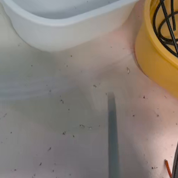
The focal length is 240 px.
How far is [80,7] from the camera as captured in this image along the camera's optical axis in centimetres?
32.6

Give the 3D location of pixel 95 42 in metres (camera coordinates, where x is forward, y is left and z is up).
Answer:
(0.312, -0.009, 0.049)

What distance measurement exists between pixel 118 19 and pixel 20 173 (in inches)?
7.31

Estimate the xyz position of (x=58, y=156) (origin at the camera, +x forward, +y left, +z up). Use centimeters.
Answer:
(25.3, 3.3, -6.8)

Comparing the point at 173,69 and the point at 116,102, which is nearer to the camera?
the point at 173,69

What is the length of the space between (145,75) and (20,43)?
0.485 ft

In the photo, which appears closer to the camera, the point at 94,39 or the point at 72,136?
the point at 72,136

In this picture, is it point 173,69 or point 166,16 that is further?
point 166,16

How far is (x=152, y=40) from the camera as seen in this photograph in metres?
0.246

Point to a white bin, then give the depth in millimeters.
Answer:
(116, 8), 253 millimeters

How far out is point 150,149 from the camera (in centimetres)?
27.1

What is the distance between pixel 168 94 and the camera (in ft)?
0.992

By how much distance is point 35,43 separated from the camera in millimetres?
274

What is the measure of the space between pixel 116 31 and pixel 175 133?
141mm

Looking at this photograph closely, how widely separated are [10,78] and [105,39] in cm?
12.0

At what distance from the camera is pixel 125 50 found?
12.41 inches

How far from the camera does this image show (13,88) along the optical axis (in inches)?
10.81

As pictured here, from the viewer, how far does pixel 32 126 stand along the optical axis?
0.262 m
